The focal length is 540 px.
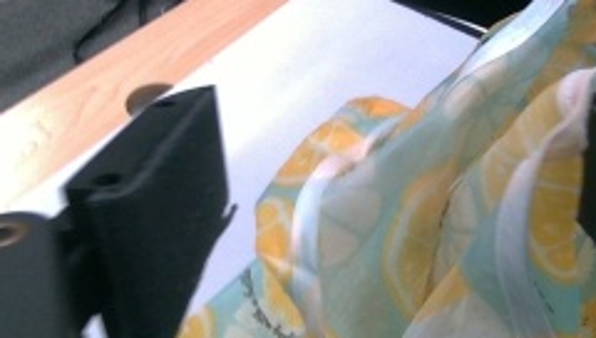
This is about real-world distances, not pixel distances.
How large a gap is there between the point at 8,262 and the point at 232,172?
13.27 inches

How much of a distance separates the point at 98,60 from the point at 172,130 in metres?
0.461

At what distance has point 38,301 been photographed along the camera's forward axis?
0.211 feet

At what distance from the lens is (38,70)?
1.437m

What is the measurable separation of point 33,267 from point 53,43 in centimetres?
160.0

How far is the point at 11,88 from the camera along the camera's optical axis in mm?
1393

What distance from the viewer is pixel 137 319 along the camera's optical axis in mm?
85

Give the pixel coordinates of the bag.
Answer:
[435,289]

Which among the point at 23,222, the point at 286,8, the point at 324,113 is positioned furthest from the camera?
the point at 286,8

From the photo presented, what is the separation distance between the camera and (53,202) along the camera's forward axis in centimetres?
37.8

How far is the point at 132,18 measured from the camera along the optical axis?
159.0 centimetres

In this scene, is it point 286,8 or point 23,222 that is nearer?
point 23,222

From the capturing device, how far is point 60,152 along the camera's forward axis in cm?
44.4

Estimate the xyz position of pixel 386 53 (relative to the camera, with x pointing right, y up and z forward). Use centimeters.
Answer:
(8.6, 11.1, 51.5)

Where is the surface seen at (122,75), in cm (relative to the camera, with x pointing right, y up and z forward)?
(-15.4, 8.3, 50.6)

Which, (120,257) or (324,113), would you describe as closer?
(120,257)

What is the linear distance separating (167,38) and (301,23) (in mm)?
131

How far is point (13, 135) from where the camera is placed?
455 millimetres
